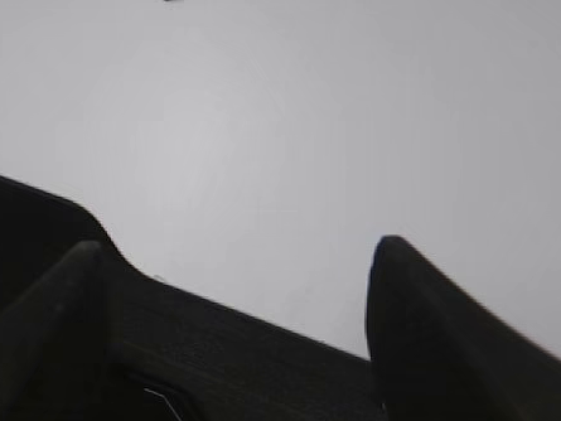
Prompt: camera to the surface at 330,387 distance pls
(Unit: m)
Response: 1.019 meters

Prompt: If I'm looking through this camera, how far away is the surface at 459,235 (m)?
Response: 0.328 meters

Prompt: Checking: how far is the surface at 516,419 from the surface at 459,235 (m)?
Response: 0.269 meters

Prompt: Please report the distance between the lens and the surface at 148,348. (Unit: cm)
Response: 103.0 centimeters

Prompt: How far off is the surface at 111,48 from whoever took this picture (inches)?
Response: 14.1 inches

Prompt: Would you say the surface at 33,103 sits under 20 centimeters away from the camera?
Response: No

